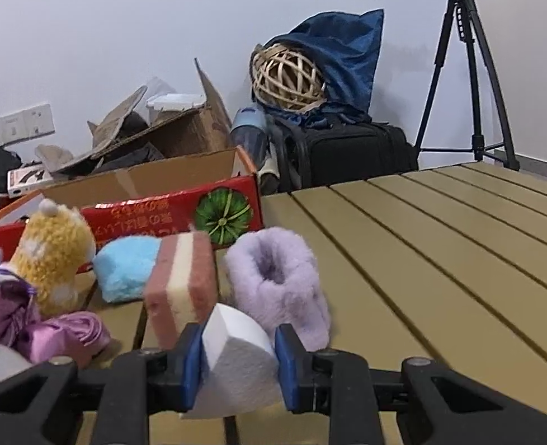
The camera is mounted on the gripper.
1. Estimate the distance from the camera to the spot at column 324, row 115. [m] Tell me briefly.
Depth: 0.977 m.
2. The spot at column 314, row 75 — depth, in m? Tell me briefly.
Somewhere near 0.973 m.
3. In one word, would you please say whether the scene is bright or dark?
Bright
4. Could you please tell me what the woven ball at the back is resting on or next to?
It is next to the blue cloth, above the black bag.
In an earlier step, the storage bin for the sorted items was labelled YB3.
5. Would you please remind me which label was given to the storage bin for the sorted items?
YB3
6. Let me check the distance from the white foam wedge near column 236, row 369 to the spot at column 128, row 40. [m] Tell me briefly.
Close to 1.144 m.
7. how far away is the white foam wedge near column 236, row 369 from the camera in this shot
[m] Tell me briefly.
Approximately 0.116 m.
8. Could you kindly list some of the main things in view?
Gripper, soft toys, red box, black bag, tripod, slatted table
